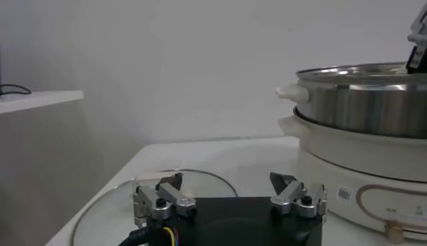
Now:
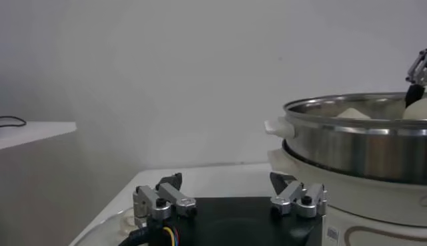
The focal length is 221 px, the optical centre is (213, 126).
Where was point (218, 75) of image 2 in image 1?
[225, 47]
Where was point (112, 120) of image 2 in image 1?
[116, 94]
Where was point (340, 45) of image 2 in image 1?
[350, 17]
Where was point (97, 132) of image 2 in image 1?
[101, 106]
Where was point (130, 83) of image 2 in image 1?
[134, 55]
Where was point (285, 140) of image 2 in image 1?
[296, 108]
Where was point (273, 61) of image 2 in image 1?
[281, 33]
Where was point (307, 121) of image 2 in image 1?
[321, 83]
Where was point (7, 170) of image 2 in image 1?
[11, 144]
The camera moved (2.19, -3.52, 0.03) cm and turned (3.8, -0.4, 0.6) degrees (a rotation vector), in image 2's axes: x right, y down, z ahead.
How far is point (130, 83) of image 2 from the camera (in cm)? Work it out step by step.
Same point in image 1: (134, 55)
Lens distortion: small
With the camera's turn undone = (134, 55) rotated by (-3.8, 0.4, -0.6) degrees = (137, 72)
Shift in y = 72 − 83 = -11 px
Pixels from centre = 72 − 126 = -54 px
Depth = (focal length × move down − pixels from centre × move ahead) ÷ shift = (221 × (-3.52) − (-54) × 0.03) ÷ (-11) = (-777.92 − (-1.62)) ÷ (-11) = -776.3 ÷ (-11) = 70.6 cm
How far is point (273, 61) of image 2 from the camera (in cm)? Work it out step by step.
Same point in image 1: (281, 33)
Lens distortion: small
With the camera's turn undone = (281, 33) rotated by (-3.8, 0.4, -0.6) degrees = (280, 49)
Shift in y = 49 − 61 = -12 px
Pixels from centre = 49 − 126 = -77 px
Depth = (focal length × move down − pixels from centre × move ahead) ÷ shift = (221 × (-3.52) − (-77) × 0.03) ÷ (-12) = (-777.92 − (-2.31)) ÷ (-12) = -775.61 ÷ (-12) = 64.6 cm
